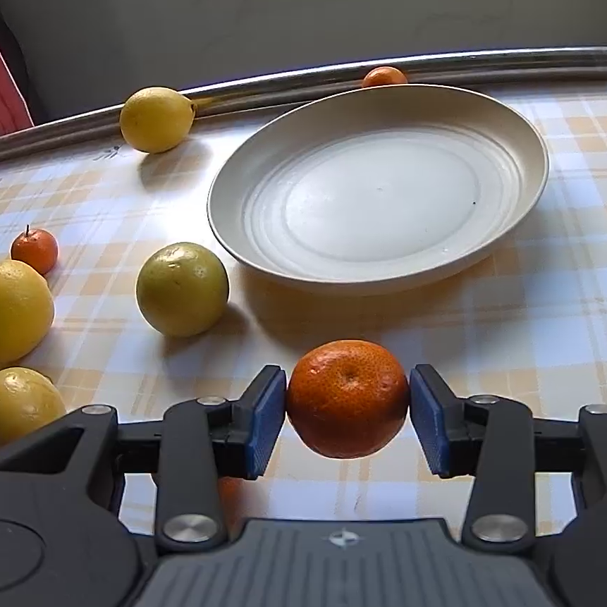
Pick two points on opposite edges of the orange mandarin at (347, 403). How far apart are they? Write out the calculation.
Real size ≈ 3.1 cm
Edges: (347, 340), (347, 459)
Size in pixels = 459 − 340 = 119 px
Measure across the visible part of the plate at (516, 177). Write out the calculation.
Real size ≈ 18.9 cm
Edges: (210, 224), (548, 153)
Size in pixels = √((548 − 210)² + (224 − 153)²) = 345 px
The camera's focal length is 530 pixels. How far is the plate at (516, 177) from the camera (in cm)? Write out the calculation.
Distance = focal length × real size ÷ size in pixels = 530 × 18.9 ÷ 345 = 29.0 cm
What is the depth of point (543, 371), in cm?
20.3
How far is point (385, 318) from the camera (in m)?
0.243
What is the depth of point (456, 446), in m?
0.090
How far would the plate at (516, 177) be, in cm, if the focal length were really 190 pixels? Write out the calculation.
Distance = focal length × real size ÷ size in pixels = 190 × 18.9 ÷ 345 = 10.4 cm
